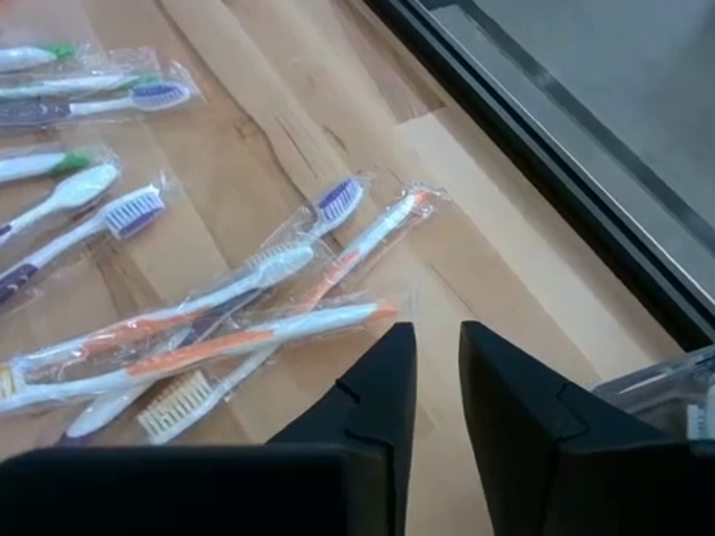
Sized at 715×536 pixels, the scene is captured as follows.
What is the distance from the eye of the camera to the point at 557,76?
168.0cm

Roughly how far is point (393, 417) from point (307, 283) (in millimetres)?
188

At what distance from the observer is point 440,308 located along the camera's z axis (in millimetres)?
250

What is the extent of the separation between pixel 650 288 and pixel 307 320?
18.8cm

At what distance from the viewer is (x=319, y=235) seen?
262 mm

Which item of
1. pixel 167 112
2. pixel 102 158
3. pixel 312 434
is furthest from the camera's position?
pixel 167 112

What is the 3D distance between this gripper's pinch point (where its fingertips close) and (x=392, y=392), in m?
0.039

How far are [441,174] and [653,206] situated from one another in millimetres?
1424

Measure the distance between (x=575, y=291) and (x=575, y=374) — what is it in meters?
0.049

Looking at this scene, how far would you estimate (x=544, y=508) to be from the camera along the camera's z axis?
0.061m

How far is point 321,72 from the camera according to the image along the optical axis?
12.99 inches

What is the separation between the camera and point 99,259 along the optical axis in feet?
0.819

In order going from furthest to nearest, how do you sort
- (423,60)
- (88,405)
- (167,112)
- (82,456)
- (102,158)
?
(423,60) → (167,112) → (102,158) → (88,405) → (82,456)

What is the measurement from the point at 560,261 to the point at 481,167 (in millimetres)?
77

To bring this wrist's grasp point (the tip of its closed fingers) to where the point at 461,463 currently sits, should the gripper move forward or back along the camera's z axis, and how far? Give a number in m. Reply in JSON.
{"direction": "forward", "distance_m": 0.106}

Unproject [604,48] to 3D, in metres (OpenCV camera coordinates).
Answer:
(0.953, -0.851, 1.786)

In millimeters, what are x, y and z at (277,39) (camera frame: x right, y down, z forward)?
(-55, -159, 342)

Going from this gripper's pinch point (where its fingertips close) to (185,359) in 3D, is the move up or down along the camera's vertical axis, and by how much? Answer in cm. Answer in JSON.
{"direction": "down", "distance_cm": 2.1}

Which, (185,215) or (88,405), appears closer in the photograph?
(88,405)

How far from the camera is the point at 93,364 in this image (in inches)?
8.46

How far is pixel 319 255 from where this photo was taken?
0.259 meters

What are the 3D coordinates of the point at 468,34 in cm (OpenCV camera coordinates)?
(40.8, -85.6, 174.4)

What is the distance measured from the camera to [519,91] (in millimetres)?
1624

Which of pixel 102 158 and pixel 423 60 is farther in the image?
pixel 423 60

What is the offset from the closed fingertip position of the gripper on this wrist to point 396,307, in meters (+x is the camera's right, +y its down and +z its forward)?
(0.000, 0.002, 0.141)

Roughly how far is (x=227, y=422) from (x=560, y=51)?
1955 millimetres

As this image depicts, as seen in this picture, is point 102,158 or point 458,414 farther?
point 102,158
